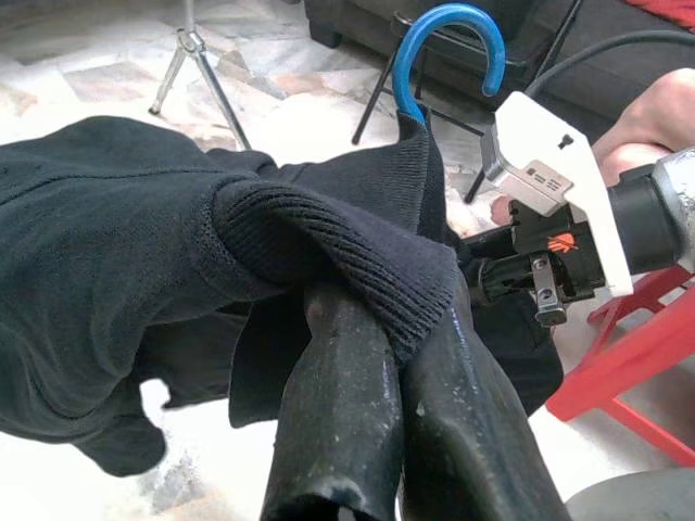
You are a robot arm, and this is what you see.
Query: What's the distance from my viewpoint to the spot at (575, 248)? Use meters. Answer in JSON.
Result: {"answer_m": 0.199}
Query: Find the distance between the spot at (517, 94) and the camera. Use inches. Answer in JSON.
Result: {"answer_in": 7.2}
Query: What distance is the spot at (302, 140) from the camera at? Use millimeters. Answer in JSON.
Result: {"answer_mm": 1210}
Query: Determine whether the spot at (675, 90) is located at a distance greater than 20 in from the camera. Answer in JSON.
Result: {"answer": true}
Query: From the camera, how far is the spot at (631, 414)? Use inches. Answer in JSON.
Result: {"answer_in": 29.8}
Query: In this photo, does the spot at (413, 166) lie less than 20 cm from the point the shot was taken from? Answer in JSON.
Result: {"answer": true}
